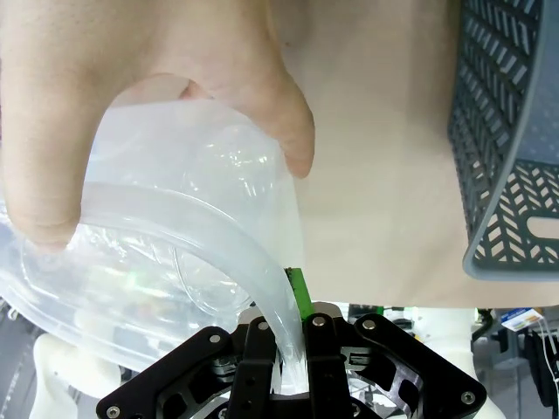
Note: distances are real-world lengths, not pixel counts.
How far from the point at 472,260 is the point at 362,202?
6.19 inches

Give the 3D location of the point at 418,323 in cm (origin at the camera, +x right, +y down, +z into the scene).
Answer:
(28.0, 21.7, 57.4)

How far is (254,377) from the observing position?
84 millimetres

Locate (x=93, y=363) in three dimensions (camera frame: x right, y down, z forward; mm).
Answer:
(-429, 339, 585)

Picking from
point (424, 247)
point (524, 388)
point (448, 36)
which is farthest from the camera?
point (524, 388)

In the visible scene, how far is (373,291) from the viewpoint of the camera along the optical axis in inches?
17.28

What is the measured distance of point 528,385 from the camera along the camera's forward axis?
1770 millimetres

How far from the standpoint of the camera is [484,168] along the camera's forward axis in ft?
0.459

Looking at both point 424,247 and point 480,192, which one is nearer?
point 480,192

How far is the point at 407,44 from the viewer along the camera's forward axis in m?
0.191

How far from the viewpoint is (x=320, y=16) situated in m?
0.190

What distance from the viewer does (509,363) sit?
6.214ft

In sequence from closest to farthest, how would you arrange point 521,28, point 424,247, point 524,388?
point 521,28 < point 424,247 < point 524,388

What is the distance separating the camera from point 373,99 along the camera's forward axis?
23.1 centimetres

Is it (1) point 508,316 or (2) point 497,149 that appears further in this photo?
(1) point 508,316

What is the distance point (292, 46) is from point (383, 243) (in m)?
0.238

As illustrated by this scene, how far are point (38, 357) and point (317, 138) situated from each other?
2.728 ft

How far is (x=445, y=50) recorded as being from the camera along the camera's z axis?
18.5 cm

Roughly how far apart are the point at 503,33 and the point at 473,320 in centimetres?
59.8

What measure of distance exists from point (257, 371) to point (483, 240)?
0.173 metres

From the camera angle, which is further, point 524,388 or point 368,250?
point 524,388

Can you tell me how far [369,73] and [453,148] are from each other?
0.281 ft

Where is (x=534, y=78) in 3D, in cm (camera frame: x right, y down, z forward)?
(9.3, -5.0, 8.0)
